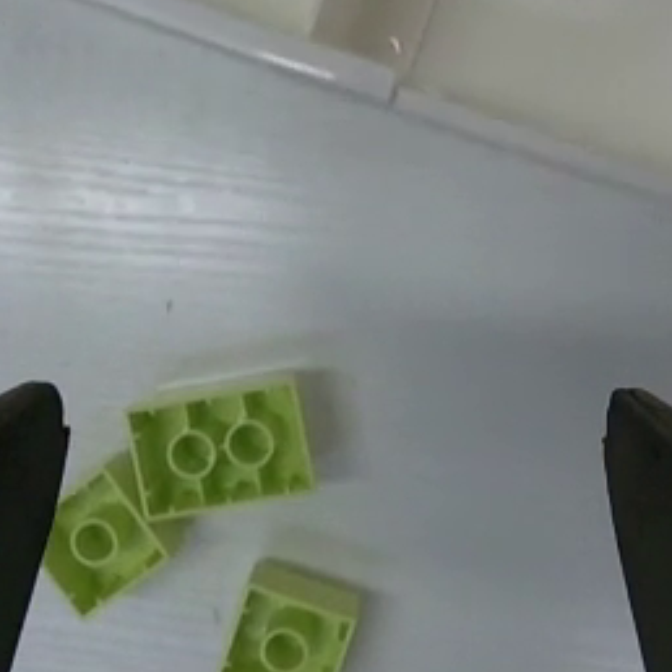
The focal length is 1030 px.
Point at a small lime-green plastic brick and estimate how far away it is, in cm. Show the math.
Position in the image: (298, 618)
Edges: (238, 620), (341, 657)
Size in the image = sqrt((341 - 238)^2 + (657 - 620)^2) = 109 px
Real size: about 3.1 cm
Depth = focal length * real size / size in the image = 1030 * 3.1 / 109 = 29.3 cm
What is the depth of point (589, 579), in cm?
29.4
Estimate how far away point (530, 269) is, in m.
0.290
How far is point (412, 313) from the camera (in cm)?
29.2
